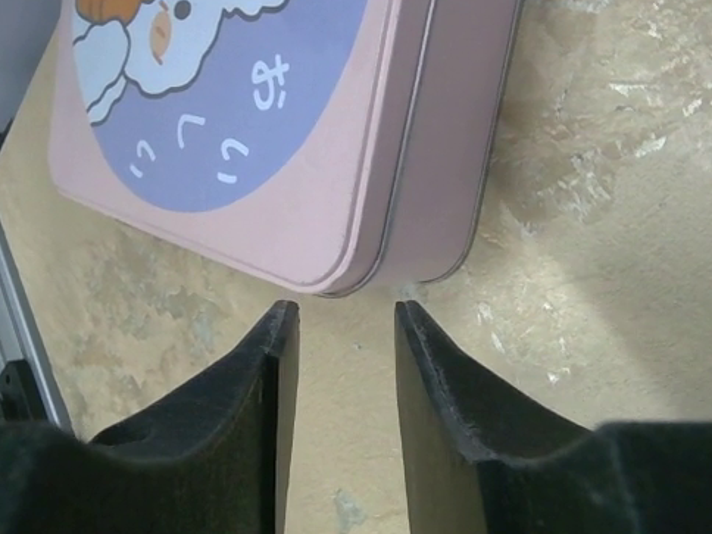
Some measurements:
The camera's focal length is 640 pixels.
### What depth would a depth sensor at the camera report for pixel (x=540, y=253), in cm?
19.7 cm

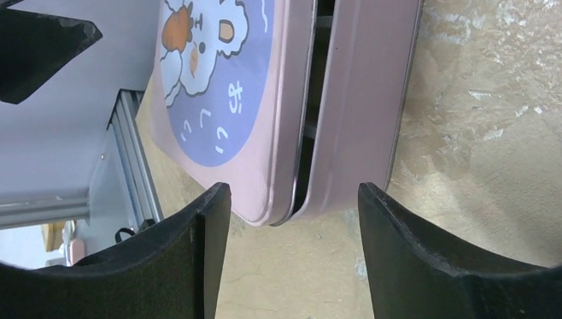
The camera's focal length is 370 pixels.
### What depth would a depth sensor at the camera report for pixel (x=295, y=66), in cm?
15.2 cm

